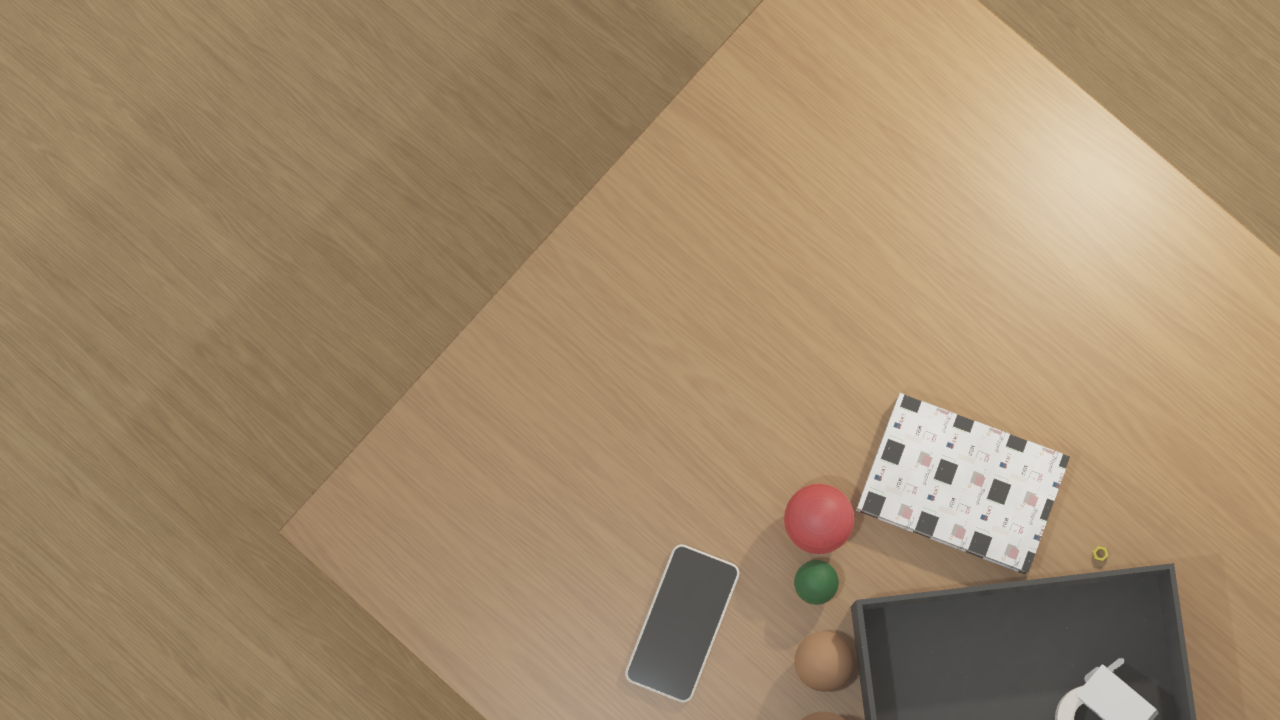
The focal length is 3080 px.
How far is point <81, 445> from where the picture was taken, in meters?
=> 3.6 m.
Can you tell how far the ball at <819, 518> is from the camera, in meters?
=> 2.9 m.
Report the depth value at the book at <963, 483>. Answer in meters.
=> 2.9 m.
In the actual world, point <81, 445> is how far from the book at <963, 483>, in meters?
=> 1.2 m.
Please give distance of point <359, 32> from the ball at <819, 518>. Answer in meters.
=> 1.1 m.
